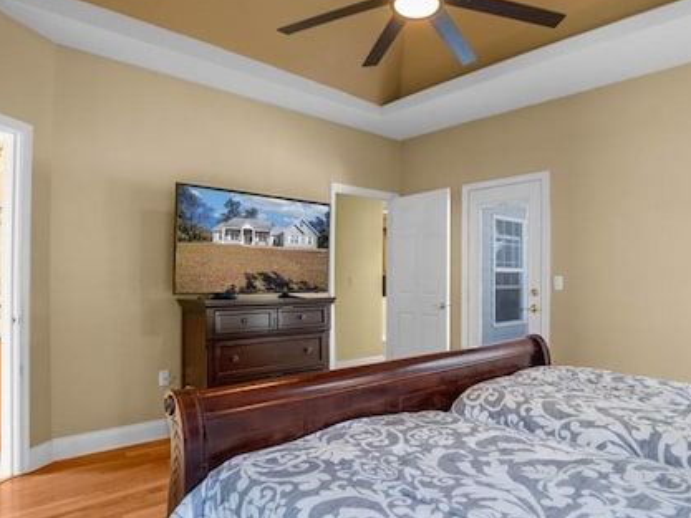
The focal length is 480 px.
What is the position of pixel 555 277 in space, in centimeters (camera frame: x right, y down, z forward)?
(180, 16, 394)

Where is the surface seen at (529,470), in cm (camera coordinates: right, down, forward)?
(45, 52, 112)

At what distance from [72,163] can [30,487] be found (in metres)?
2.03

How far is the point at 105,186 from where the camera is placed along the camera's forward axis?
351 cm

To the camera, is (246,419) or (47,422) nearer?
(246,419)

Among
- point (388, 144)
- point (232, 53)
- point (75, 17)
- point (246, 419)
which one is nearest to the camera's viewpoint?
point (246, 419)

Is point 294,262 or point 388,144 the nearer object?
point 294,262

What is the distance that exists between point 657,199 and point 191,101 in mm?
3638

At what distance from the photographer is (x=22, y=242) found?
10.1 ft

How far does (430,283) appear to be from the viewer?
4715 millimetres

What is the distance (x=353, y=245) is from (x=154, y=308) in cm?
301

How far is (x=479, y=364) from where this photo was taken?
83.7 inches

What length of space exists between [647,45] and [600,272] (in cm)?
165

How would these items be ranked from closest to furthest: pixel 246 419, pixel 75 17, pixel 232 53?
1. pixel 246 419
2. pixel 75 17
3. pixel 232 53

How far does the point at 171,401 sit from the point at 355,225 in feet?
16.4

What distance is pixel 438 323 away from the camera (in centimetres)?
460

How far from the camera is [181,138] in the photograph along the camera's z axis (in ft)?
12.6

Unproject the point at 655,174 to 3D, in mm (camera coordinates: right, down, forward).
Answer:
(2315, -629, 3399)

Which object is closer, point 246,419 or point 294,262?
point 246,419

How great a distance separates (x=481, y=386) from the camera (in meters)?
1.86

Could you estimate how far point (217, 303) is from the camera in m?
3.39

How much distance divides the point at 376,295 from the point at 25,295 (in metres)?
4.16

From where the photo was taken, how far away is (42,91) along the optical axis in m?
3.24
